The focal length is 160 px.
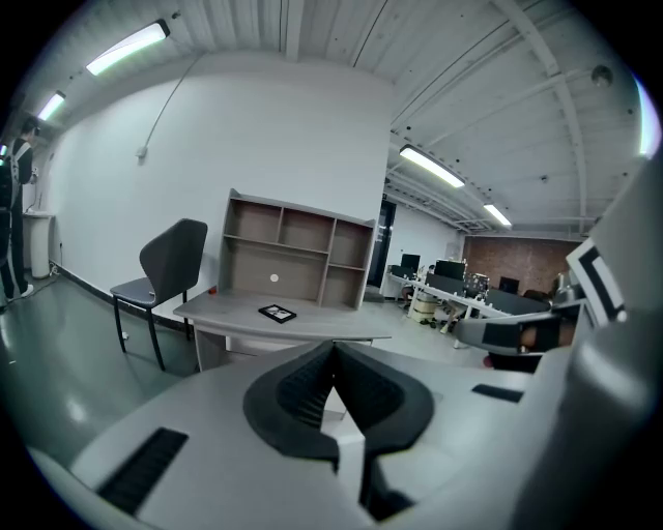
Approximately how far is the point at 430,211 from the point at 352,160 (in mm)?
3987

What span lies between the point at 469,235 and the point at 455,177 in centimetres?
393.9

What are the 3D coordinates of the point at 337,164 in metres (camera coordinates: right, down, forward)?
(0.044, -0.706, 0.982)

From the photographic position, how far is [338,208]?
1023 mm

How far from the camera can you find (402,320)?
2900 mm

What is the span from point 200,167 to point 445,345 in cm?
356.3

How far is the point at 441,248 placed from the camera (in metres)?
4.34

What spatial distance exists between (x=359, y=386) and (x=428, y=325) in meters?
3.50

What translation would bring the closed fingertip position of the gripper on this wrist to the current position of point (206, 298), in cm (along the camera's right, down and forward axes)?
(-64.8, 12.1, 56.5)

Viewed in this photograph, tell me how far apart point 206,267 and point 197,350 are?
1.770 feet

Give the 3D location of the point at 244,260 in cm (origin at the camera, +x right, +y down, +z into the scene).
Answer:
(-54.7, -2.9, 92.4)

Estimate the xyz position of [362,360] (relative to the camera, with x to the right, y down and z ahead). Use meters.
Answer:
(0.017, 0.054, 0.078)

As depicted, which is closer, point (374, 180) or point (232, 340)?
point (232, 340)

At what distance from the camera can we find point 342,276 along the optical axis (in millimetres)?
1089

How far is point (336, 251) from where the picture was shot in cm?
105.3

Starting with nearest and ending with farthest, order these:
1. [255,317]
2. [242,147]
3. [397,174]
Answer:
[255,317], [242,147], [397,174]

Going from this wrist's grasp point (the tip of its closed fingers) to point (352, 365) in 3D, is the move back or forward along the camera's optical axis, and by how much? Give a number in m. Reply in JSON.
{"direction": "back", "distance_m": 0.026}

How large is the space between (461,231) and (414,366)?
21.111 ft

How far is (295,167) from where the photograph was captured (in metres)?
0.92

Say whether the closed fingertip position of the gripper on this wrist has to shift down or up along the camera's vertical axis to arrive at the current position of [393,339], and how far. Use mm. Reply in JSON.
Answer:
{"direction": "down", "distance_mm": 1061}

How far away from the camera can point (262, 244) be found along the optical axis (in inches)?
36.79

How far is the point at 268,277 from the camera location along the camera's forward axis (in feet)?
3.19

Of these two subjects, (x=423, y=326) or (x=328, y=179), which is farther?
(x=423, y=326)

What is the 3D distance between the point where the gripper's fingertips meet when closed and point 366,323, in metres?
0.79

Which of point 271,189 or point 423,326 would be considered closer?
point 271,189

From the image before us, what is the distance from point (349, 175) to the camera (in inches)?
39.84

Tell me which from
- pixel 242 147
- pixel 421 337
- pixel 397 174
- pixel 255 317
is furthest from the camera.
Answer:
pixel 397 174
